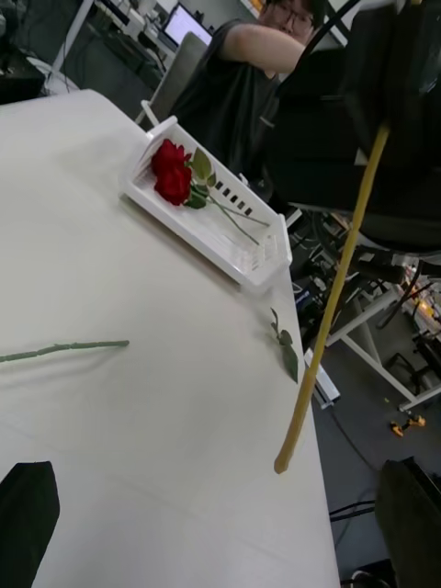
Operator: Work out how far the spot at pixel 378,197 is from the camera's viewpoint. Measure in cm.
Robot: 14.4 cm
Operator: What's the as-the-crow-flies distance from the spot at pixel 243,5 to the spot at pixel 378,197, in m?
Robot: 5.523 m
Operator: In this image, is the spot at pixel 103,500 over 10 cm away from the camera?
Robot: Yes
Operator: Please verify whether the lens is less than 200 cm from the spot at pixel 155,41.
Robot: No
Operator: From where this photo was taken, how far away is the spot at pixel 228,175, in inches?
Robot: 34.2 in
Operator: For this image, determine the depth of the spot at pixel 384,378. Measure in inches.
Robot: 138.6 in
